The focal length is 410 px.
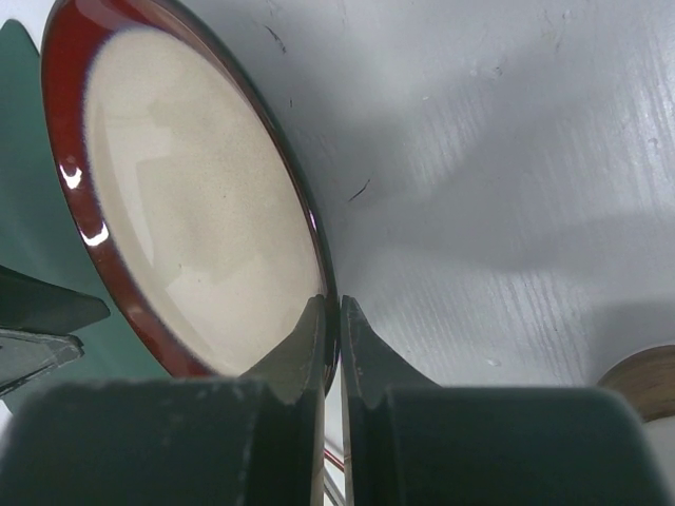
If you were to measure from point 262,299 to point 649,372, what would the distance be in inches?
6.45

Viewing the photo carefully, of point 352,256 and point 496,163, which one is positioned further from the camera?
point 352,256

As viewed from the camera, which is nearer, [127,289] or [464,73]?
[464,73]

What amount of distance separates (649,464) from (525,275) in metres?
0.13

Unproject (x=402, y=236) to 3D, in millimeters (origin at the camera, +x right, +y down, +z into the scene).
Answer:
(25, -8, 166)

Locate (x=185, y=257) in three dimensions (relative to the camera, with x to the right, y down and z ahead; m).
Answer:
(-0.091, 0.001, 0.241)

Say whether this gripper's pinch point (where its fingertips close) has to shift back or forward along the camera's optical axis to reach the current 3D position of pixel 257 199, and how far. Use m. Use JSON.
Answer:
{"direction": "forward", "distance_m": 0.041}

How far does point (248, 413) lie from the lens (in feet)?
0.11

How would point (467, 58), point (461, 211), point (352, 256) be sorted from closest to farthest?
point (467, 58)
point (461, 211)
point (352, 256)

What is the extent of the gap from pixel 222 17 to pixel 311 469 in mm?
172

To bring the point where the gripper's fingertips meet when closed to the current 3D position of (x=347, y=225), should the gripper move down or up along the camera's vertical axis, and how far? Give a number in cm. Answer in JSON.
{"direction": "up", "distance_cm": 3.1}

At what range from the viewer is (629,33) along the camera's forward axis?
0.11m

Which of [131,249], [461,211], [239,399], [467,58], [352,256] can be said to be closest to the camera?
[239,399]

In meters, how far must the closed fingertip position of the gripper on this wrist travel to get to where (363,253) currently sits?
0.04

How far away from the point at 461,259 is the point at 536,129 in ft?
0.17

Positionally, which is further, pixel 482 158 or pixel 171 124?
pixel 171 124

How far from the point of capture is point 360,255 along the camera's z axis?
180 mm

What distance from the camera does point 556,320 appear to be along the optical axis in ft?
0.49

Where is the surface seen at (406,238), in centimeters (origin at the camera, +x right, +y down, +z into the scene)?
(2.7, -0.7, 16.6)

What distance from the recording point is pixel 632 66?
4.38 inches

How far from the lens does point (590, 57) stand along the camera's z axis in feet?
0.38

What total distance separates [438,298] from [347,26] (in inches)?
4.26

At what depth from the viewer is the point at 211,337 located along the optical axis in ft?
0.84

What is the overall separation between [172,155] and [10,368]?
148 millimetres

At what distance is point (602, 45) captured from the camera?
112 millimetres

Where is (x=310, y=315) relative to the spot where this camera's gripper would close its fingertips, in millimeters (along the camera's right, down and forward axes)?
(-8, 0, -26)

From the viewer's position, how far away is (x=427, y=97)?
14.0 centimetres
